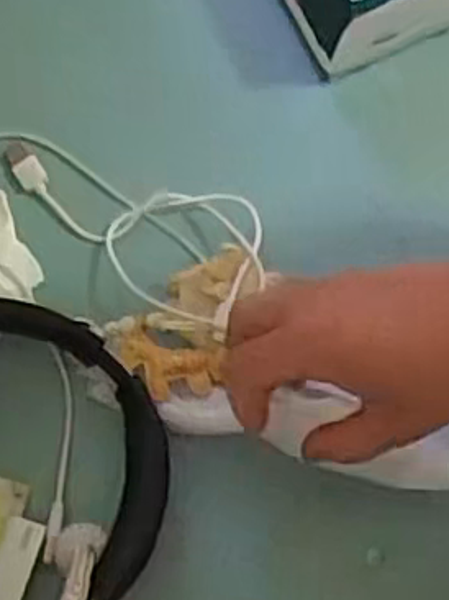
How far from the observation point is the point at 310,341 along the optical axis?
0.416 m

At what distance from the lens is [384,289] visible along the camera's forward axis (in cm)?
41.0

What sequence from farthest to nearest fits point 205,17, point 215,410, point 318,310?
point 205,17, point 215,410, point 318,310

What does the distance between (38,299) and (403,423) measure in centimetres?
20.5

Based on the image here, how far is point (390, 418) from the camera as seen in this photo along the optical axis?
0.409m

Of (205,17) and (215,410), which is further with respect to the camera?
(205,17)

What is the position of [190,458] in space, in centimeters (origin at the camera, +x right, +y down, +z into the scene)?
(-1.7, 7.8, 47.8)

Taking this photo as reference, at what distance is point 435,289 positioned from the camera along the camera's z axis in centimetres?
40.2

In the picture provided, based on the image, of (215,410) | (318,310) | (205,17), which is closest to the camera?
(318,310)

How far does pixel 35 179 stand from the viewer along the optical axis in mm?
524

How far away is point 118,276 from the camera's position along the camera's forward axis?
0.503 meters

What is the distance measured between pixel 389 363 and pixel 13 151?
24.4cm

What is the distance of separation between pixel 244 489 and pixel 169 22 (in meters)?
0.287

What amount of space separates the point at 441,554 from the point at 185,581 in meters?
0.123

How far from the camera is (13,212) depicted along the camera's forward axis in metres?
0.520

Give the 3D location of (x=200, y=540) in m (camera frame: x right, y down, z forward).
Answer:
(-0.012, 0.117, 0.471)

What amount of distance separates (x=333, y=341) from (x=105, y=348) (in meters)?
0.125

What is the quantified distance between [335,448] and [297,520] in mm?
58

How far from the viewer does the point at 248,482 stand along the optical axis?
1.572ft

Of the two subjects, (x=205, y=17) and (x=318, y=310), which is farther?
(x=205, y=17)

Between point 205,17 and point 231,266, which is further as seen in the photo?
point 205,17

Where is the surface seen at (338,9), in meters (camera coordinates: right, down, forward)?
(0.058, -0.150, 0.510)

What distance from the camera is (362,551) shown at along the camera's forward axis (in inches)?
18.54
